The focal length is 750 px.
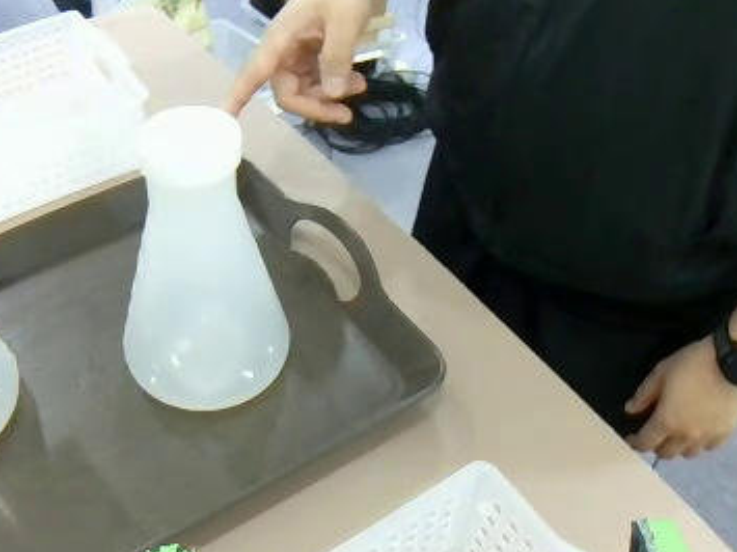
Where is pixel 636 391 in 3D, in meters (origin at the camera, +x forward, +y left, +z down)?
(0.668, -0.250, 0.104)

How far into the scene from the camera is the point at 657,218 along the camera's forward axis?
51.0 cm

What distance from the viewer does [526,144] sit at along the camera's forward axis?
1.813ft

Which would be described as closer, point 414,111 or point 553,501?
point 553,501

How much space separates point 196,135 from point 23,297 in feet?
0.787

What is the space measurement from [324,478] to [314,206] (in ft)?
0.676

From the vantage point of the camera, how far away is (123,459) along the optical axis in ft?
1.388

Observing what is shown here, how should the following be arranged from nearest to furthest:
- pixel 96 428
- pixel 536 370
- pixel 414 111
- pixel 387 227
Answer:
pixel 96 428 → pixel 536 370 → pixel 387 227 → pixel 414 111

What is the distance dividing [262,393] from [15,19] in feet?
9.850

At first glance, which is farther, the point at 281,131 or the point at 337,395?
the point at 281,131

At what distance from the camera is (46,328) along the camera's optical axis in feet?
1.607

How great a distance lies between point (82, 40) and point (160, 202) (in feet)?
1.385

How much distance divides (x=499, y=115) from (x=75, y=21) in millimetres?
426

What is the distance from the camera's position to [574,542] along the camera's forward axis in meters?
0.407

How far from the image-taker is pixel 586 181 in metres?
0.531

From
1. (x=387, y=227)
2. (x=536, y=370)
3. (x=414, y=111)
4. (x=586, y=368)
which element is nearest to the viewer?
(x=536, y=370)

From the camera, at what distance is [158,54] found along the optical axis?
2.549 feet

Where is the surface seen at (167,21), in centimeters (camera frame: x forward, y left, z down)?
(83.9, 23.6, -30.3)

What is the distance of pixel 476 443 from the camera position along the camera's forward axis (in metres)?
0.453

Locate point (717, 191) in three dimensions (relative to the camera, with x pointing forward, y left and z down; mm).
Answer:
(488, -241, -64)

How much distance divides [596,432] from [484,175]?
237 mm

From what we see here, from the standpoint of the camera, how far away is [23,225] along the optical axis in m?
0.520

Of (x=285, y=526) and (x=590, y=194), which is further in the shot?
(x=590, y=194)
